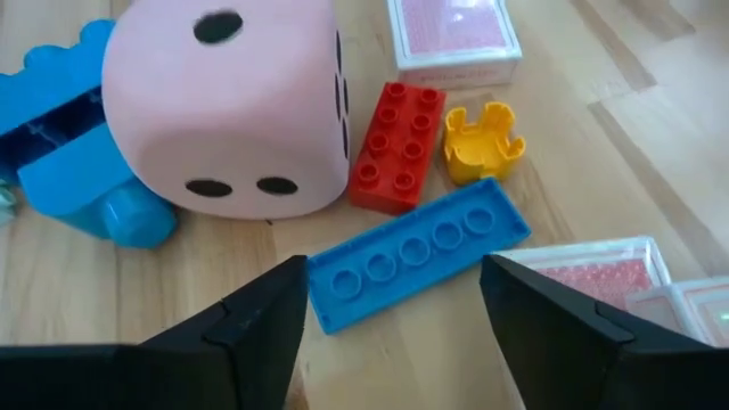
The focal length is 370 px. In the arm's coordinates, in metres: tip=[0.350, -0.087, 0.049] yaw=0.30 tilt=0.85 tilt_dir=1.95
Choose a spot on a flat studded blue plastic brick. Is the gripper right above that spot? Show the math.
Flat studded blue plastic brick: pixel (418, 253)
Spot straight below the gripper: (403, 315)
Error right in the image ≈ 0.007 m
Error up in the image ≈ 0.023 m
Image right, in the arm's axes = (cos(yaw), sin(yaw)) = (cos(0.30), sin(0.30)) = (0.955, 0.296)
Image up, in the arm's axes = (-sin(yaw), cos(yaw)) = (-0.296, 0.955)
Move = error right × image right + error up × image up = 0.007 × (0.955, 0.296) + 0.023 × (-0.296, 0.955) = (0.000, 0.024) m
New position = tip + move = (0.350, -0.087) + (0.000, 0.024) = (0.350, -0.063) m
Length of the move = √(0.000² + 0.024²) = 0.024 m
Lined up (within 0.02 m)? 0.024 ≥ 0.02, so no
